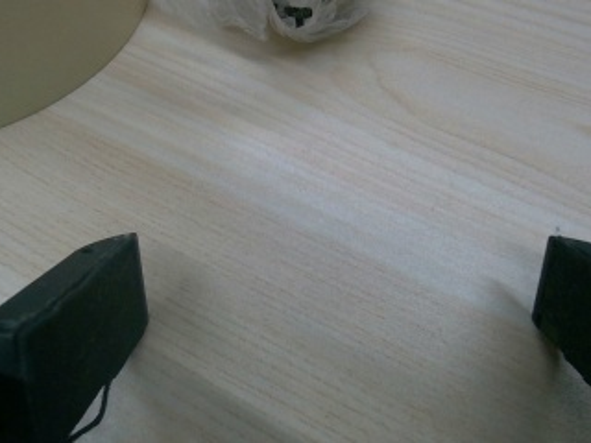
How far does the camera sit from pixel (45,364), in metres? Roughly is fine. Around 0.06 m.
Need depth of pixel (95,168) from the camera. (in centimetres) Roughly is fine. Around 12 cm.
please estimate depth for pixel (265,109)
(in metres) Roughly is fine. Around 0.13 m.
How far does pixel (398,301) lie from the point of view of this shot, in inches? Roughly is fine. Around 4 in.
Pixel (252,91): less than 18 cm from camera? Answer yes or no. Yes.
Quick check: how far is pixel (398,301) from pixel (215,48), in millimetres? Around 104 mm.
